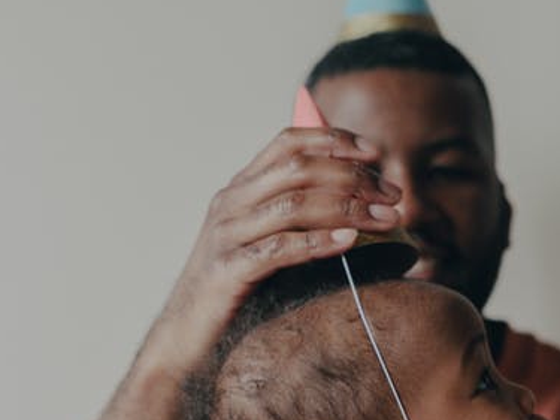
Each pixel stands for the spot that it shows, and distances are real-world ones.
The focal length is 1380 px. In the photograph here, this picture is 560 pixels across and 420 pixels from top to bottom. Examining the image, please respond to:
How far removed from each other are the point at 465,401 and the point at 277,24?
24.6 inches

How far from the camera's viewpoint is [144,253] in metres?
1.37

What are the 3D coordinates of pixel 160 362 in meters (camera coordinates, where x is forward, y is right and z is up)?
(0.99, -0.09, -0.11)

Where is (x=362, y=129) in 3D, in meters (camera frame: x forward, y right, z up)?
(1.18, 0.07, 0.07)

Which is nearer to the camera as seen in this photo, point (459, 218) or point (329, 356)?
point (329, 356)

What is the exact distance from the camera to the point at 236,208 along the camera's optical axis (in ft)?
3.10

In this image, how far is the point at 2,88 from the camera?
1372 millimetres

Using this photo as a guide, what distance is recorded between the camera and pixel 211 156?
1.37m

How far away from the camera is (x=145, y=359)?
1009 mm

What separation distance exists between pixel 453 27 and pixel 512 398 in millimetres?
601

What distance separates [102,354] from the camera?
136 centimetres

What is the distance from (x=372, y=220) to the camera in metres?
0.88

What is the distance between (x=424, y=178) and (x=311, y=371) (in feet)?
1.25

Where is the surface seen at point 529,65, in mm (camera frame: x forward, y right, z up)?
(1377, 250, 145)

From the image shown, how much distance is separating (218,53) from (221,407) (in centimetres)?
58

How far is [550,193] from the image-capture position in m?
1.38

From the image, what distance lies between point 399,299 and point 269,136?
1.74 ft

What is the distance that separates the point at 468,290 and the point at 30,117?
47 cm

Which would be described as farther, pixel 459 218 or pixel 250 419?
pixel 459 218

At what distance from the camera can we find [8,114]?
137 cm
